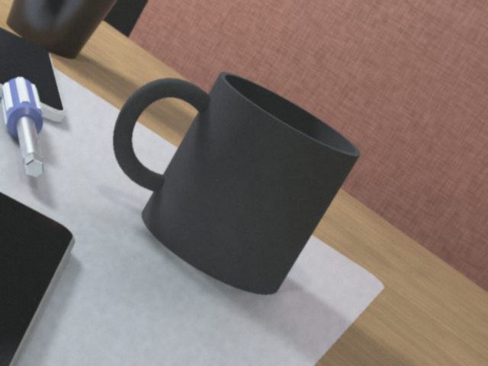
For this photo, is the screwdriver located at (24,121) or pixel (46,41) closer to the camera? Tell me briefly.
Going with the screwdriver located at (24,121).
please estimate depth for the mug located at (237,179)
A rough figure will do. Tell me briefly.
Close to 51 cm.
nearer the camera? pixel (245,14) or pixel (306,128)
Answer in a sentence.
That would be pixel (306,128).
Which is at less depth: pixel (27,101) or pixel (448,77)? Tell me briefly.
Pixel (27,101), it seems.
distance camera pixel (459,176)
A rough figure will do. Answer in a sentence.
I'd estimate 93 cm.
